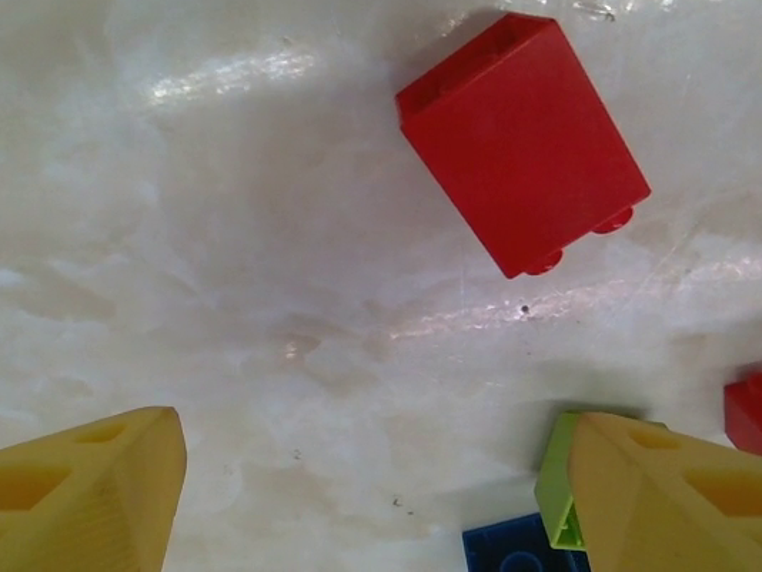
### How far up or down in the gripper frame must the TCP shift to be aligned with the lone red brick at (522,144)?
Up by 1.7in.

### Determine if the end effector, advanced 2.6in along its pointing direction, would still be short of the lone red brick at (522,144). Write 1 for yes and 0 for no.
0

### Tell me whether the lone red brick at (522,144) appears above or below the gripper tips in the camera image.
Above.

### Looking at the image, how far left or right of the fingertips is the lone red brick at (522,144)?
Right by 1.0in.

